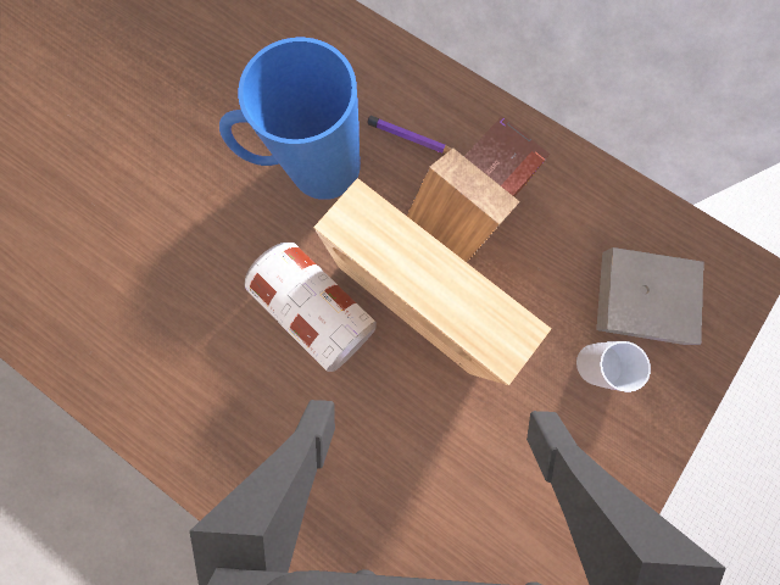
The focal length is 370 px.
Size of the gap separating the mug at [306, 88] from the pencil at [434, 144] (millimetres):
29
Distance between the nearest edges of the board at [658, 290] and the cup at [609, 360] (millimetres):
13
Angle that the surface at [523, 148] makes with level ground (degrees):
0
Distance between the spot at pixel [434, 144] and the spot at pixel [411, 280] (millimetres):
219
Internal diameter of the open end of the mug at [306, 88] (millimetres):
88
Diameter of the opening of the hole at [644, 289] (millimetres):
10
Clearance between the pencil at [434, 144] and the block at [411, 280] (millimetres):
118
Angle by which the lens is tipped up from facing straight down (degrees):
9
